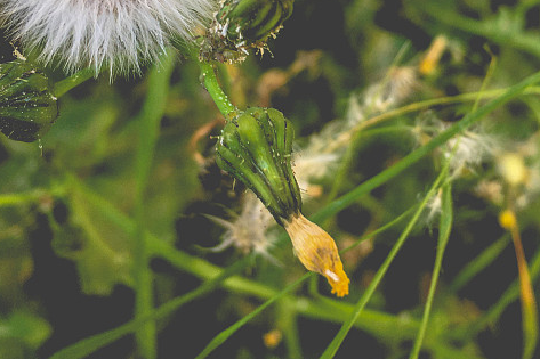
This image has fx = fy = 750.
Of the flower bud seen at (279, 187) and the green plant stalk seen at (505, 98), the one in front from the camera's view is the flower bud.
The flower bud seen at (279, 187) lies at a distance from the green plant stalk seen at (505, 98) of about 0.04m.
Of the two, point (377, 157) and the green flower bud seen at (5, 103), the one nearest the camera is the green flower bud seen at (5, 103).
